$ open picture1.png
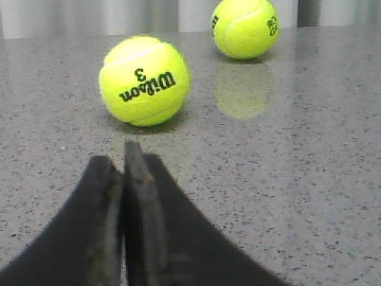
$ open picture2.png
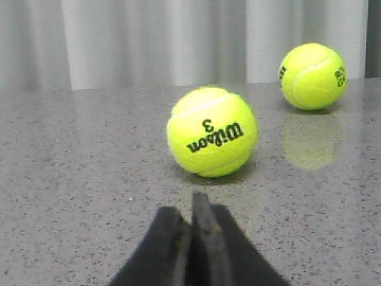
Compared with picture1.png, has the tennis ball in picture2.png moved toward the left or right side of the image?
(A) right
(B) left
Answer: A
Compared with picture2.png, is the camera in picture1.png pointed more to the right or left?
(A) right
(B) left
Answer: A
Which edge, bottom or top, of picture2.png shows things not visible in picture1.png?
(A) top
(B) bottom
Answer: A
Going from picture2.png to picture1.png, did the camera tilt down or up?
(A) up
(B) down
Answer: B
